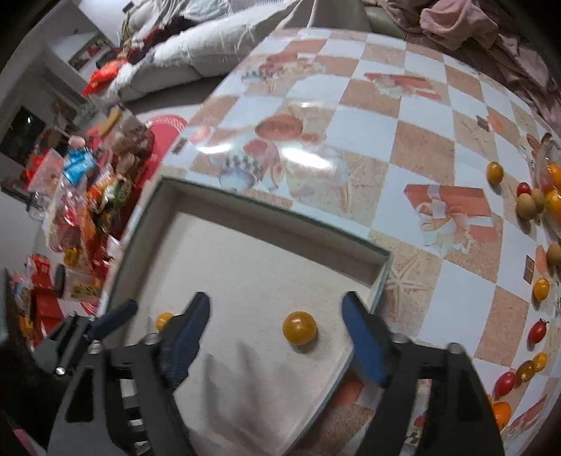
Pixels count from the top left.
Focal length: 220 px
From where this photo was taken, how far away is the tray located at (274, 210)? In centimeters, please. 14 centimetres.
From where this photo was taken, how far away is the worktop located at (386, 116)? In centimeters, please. 17 centimetres.
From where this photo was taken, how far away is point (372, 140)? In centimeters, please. 17 centimetres.
